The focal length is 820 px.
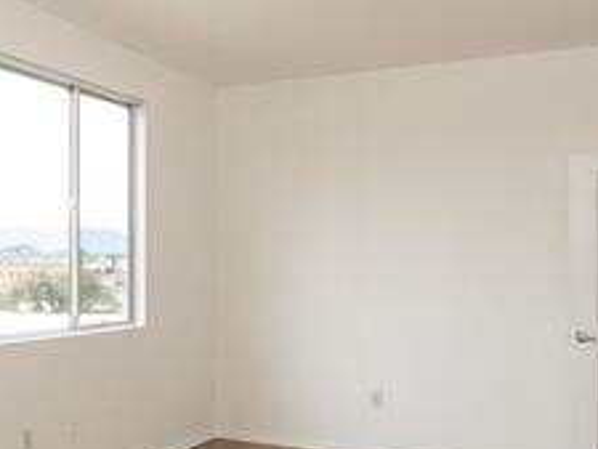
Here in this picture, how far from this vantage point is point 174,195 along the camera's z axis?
5.85 m

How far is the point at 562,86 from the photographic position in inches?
217

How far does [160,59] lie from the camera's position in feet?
18.4

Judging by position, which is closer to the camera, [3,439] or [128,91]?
[3,439]

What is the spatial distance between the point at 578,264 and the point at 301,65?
7.30 ft

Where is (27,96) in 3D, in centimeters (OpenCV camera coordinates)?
(-155, -72, 458)

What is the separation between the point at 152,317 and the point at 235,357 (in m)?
1.03

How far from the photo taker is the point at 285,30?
493cm

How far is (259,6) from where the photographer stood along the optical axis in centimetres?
447

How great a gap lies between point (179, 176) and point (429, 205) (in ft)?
5.82

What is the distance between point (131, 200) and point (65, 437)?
66.7 inches

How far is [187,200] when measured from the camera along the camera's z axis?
6027mm

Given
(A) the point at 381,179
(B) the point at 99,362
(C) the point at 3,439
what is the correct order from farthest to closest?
(A) the point at 381,179 → (B) the point at 99,362 → (C) the point at 3,439

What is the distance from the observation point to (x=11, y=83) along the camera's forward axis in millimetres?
4437

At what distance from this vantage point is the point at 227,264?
6396 mm

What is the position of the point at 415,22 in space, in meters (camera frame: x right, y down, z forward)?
(0.64, -1.14, 4.81)

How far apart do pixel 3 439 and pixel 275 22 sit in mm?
2730

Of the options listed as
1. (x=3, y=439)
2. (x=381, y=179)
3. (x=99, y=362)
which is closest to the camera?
(x=3, y=439)

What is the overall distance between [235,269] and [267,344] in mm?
626

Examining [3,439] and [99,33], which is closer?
[3,439]

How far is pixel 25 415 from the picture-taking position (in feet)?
13.9

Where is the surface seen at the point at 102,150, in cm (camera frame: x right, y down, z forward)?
(-130, -48, 530)

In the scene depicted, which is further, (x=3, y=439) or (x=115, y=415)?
(x=115, y=415)
